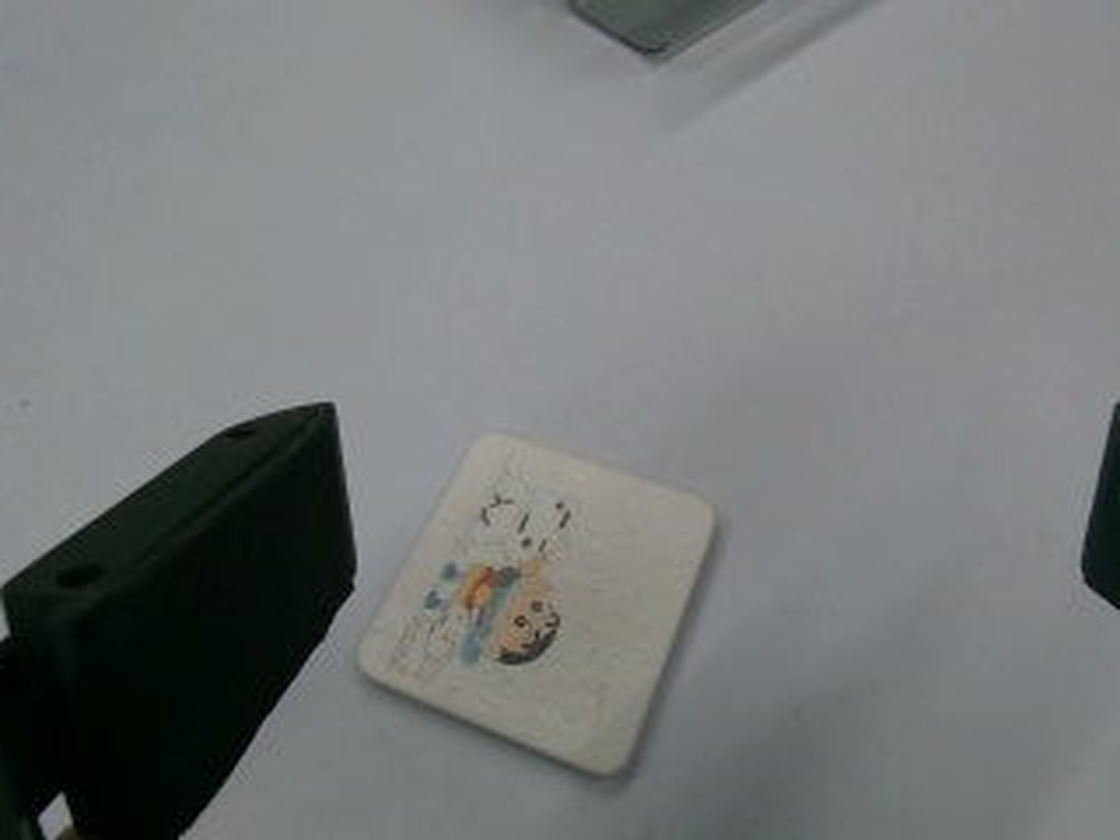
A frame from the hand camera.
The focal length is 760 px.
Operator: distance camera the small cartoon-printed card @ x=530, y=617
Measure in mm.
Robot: 150 mm
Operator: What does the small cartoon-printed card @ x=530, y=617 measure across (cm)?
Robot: 5.7 cm
